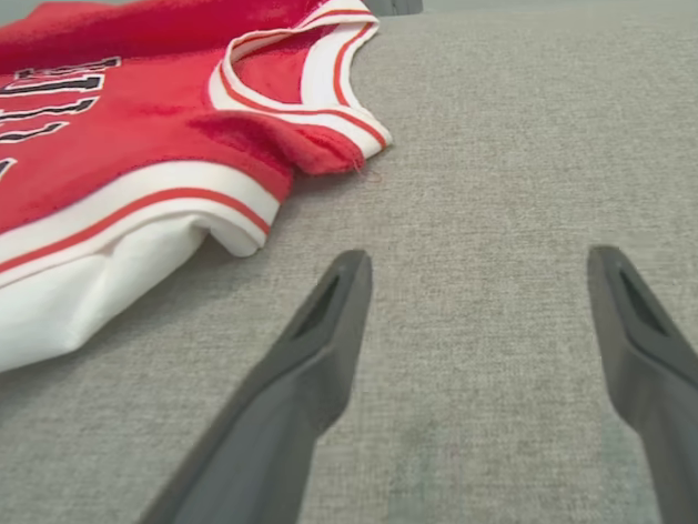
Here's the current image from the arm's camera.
deeper object, the point at column 478, row 194 vs the point at column 691, row 70 - the point at column 691, row 70
deeper object, the point at column 228, row 296 vs the point at column 365, row 165 - the point at column 365, row 165
distance from camera to the point at column 58, row 364 - 0.182 m
depth to the point at column 206, row 140 - 0.191 m
distance between the point at column 365, row 165 and the point at column 228, row 296 - 0.073 m
the point at column 294, row 162 depth (from camera) - 0.204 m
